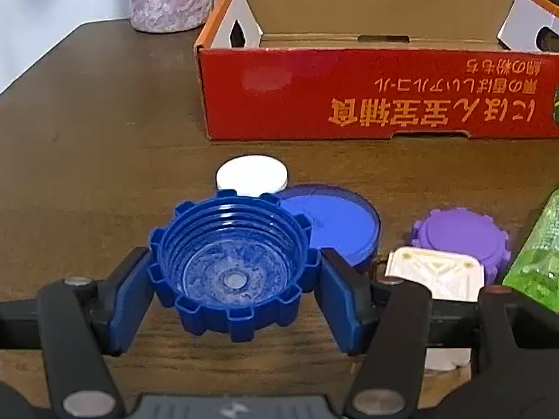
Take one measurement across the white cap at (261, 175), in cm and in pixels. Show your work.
True span ≈ 4.2 cm
Edges: (215, 175), (288, 175)
Span in the image = 288 − 215 = 73 px
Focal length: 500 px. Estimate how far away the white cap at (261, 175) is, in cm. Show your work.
Distance = focal length × true span / span in the image = 500 × 4.2 / 73 = 28.8 cm
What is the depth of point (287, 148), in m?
0.341
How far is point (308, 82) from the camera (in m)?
0.324
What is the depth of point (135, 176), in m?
0.325
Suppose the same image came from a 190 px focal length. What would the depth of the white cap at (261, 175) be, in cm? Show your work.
Distance = focal length × true span / span in the image = 190 × 4.2 / 73 = 10.9 cm
